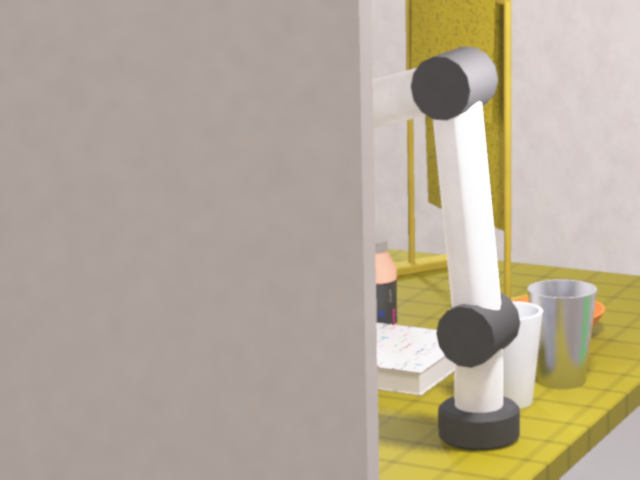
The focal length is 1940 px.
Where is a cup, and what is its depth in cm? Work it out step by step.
Position in the image: (563, 331)
Edges: (562, 280), (562, 388)
Size in the image = 388 - 280 = 108 px
True size ~ 12.1 cm
Depth = focal length * true size / size in the image = 1940 * 12.1 / 108 = 217.4 cm
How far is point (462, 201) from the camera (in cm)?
187.0
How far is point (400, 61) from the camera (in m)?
5.127
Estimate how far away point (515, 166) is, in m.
4.889
